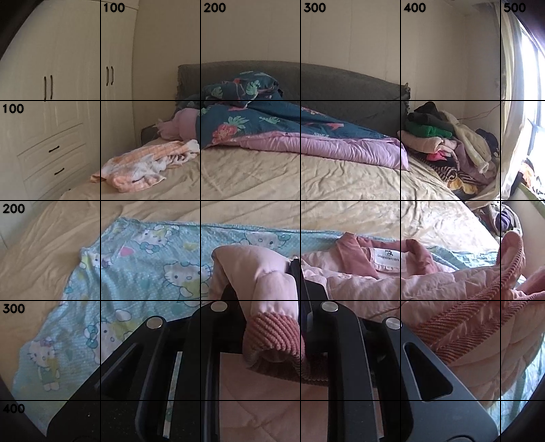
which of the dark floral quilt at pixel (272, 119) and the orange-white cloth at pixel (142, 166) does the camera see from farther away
the dark floral quilt
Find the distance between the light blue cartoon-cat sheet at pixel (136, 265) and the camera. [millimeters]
approx. 347 mm
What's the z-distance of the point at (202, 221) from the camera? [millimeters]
approx. 497 mm
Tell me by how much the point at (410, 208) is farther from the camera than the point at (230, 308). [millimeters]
approx. 559 mm
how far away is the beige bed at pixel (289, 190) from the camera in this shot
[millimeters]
approx. 678 mm
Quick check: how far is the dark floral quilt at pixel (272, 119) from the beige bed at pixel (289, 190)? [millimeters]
approx. 596 mm
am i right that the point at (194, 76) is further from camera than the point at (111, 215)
yes
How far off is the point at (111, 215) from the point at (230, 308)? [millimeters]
approx. 627 mm
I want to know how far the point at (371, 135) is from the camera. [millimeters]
approx. 1058 mm
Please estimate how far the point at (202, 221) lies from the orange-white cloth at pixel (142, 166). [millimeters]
approx. 456 mm
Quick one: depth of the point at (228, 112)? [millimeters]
approx. 1067 mm
